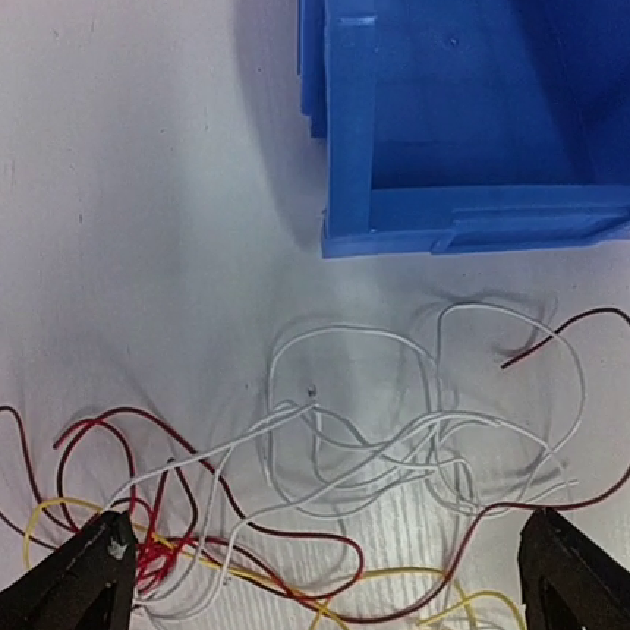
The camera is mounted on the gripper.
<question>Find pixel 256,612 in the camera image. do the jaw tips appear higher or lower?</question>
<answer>Higher</answer>
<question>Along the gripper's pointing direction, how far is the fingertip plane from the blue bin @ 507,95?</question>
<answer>17.9 centimeters</answer>
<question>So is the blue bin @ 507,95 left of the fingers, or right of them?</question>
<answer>Right</answer>
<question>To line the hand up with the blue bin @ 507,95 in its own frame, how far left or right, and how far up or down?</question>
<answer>8.7 centimeters to the right / 7.8 centimeters up</answer>
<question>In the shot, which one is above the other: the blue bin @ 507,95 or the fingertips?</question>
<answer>The blue bin @ 507,95</answer>
